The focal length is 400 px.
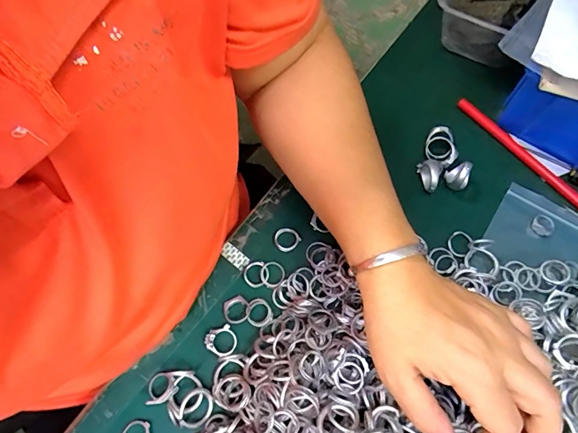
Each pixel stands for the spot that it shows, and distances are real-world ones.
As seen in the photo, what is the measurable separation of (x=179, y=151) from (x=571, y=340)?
0.985ft

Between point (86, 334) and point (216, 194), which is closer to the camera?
point (86, 334)

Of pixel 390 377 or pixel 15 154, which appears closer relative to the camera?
pixel 15 154

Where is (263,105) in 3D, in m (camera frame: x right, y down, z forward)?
(-0.019, -0.082, 0.296)

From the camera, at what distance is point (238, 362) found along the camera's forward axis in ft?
1.040

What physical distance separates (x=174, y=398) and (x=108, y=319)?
4.42 inches

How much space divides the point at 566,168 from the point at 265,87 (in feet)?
0.949

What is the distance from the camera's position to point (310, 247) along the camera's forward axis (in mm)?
350

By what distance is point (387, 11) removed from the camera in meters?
1.508

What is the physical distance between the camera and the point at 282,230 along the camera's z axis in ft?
1.168

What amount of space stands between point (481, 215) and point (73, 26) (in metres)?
0.335

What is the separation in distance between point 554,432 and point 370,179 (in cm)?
17.7

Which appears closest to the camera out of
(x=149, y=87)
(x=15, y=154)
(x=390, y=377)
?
(x=15, y=154)

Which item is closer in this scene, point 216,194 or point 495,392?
point 495,392

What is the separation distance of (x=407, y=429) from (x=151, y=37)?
270 millimetres

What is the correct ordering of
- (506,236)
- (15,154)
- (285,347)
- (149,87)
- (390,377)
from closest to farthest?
(15,154), (149,87), (390,377), (285,347), (506,236)

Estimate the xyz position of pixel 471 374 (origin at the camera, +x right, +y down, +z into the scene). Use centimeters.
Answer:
(10.0, 8.6, 21.7)

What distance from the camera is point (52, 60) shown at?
0.145 metres

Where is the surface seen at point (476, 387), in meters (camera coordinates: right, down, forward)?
(0.102, 0.093, 0.216)

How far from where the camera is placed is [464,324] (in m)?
0.232

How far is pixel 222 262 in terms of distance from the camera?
0.350 meters

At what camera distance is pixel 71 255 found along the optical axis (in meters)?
0.205

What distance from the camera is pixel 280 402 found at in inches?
10.86
